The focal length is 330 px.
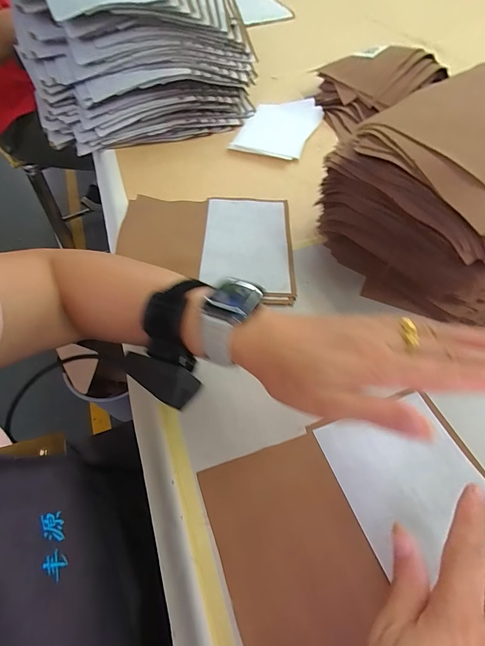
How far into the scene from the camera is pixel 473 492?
219 millimetres

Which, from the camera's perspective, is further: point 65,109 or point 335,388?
point 65,109

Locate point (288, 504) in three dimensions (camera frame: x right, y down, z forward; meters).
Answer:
(0.036, 0.148, 0.276)

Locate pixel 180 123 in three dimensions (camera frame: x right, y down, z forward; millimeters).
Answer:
(-117, -368, 611)

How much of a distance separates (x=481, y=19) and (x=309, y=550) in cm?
140.9

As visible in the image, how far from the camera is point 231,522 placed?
0.888 ft

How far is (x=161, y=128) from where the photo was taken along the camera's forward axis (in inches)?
23.61

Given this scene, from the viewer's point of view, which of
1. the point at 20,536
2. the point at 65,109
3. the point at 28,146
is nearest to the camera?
the point at 20,536

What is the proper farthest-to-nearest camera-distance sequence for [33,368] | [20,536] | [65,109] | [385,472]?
1. [33,368]
2. [65,109]
3. [385,472]
4. [20,536]

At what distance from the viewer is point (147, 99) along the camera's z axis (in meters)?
0.582

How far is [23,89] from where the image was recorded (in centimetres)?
80.6

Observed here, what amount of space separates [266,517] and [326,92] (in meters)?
0.751

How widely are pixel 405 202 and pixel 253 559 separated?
337 millimetres

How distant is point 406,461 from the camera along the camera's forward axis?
0.292 m

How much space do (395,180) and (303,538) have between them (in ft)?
1.059

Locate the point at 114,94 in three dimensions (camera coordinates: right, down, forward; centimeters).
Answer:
(-22.1, -39.1, 55.8)

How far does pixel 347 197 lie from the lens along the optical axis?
1.319 ft

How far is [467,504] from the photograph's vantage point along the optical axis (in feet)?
0.700

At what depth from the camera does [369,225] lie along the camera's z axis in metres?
0.393

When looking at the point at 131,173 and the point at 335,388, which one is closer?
the point at 335,388

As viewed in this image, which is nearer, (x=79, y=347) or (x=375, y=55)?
(x=375, y=55)

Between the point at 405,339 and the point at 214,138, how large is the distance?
0.556 meters

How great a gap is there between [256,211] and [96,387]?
647 millimetres
